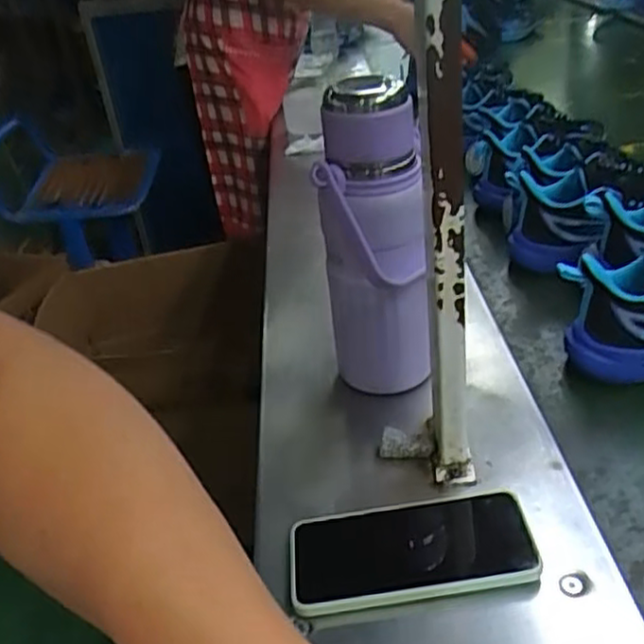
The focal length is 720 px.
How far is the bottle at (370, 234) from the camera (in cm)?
58.8
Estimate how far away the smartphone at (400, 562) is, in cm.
48.9
